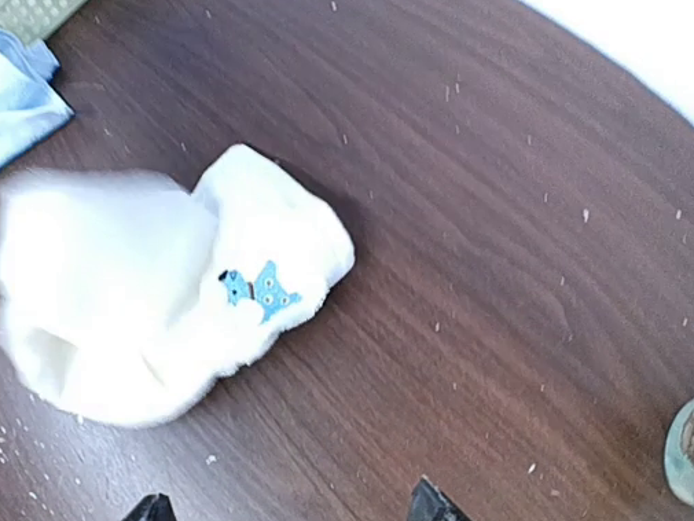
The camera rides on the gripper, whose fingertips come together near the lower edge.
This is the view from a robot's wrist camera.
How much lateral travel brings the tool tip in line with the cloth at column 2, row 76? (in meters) 0.265 m to the left.
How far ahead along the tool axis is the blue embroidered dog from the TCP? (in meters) Roughly 0.177 m.
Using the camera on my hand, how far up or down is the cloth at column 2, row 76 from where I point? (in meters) Roughly 0.110 m up.
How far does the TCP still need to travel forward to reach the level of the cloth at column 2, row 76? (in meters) 0.328 m ahead.
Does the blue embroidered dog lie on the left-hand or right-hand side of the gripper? Easy: left.
